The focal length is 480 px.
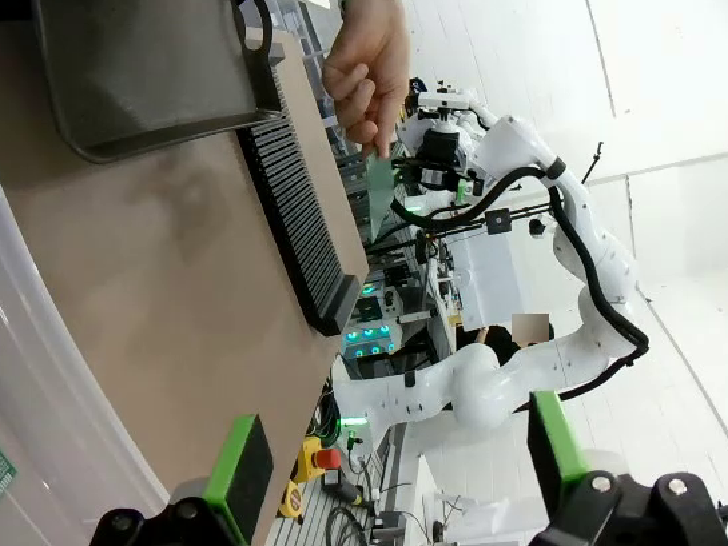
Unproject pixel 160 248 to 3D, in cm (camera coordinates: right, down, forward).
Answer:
(-20.5, -2.4, 46.0)

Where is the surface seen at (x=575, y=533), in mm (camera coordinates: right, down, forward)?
(40, 49, 76)

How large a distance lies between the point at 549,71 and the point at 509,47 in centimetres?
41.7

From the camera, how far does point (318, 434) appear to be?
0.970m

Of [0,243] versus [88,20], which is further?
[88,20]

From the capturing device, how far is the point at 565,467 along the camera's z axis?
0.097 meters

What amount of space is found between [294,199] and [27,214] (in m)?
0.498

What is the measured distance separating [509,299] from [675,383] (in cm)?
193.7

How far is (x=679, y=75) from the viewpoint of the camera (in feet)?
11.707

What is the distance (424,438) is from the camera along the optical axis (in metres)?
3.923

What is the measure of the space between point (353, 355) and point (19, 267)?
284.8cm

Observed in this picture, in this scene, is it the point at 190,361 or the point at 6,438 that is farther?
the point at 190,361

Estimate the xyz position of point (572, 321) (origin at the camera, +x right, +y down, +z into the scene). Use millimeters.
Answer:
(2121, 490, 4612)

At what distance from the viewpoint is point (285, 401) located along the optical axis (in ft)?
2.074

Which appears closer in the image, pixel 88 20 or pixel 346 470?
pixel 88 20

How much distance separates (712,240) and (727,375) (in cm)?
182.7

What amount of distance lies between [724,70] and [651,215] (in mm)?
1705

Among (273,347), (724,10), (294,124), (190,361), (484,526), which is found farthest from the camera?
(724,10)

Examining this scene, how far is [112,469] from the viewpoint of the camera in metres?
0.245

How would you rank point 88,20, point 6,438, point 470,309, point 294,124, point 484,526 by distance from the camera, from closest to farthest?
point 6,438 → point 88,20 → point 294,124 → point 484,526 → point 470,309

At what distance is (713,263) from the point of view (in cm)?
432.7

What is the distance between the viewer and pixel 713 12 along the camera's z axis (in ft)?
10.528

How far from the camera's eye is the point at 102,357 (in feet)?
1.155
